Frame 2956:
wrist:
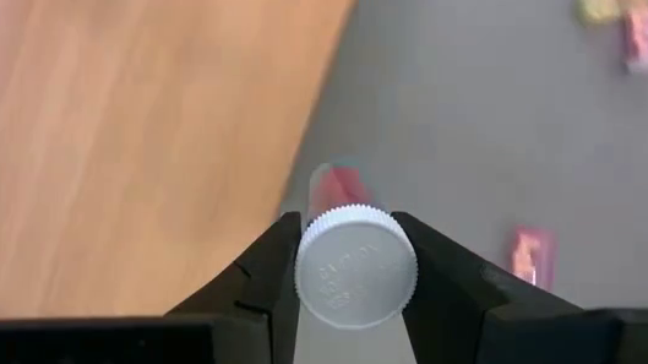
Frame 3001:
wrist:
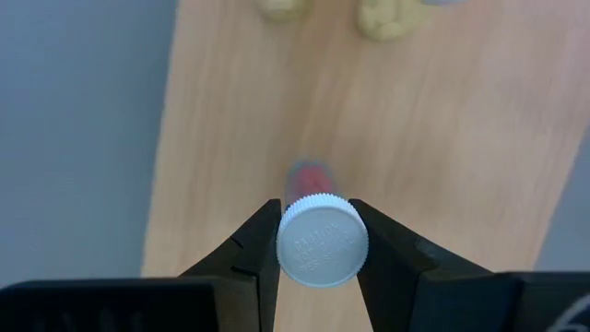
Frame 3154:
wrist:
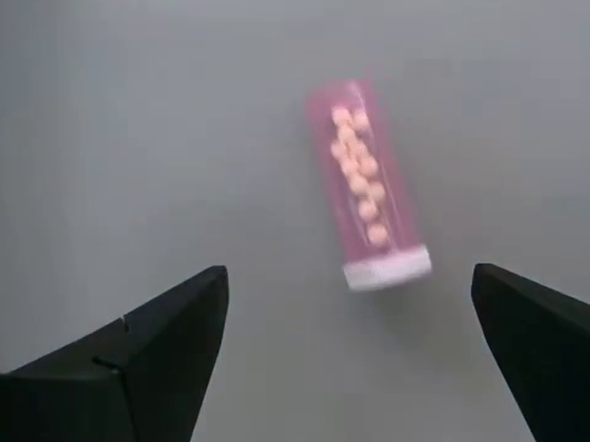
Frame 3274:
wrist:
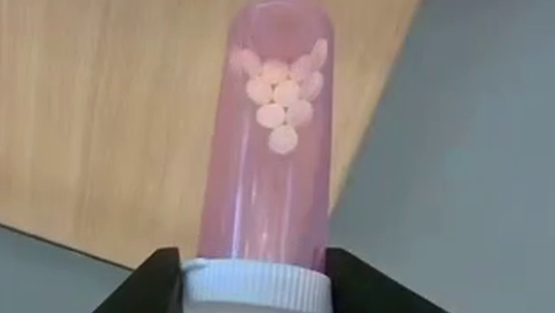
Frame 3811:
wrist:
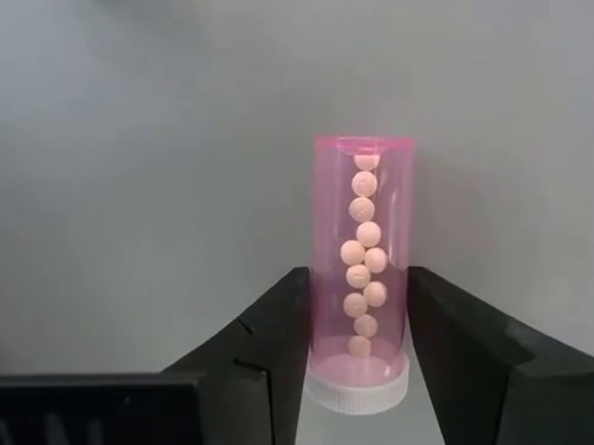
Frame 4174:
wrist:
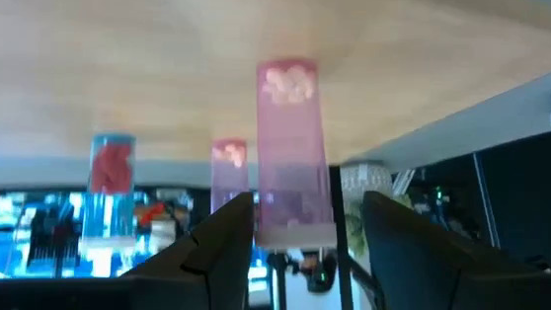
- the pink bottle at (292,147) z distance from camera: 108 mm.
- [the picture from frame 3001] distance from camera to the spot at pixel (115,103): 176 mm.
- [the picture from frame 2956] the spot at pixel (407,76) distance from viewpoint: 225 mm.
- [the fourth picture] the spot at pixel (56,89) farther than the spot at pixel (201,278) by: 95 mm.
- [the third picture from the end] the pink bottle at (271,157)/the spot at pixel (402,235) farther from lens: The spot at pixel (402,235).
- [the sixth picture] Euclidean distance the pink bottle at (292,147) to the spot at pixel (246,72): 33 mm.
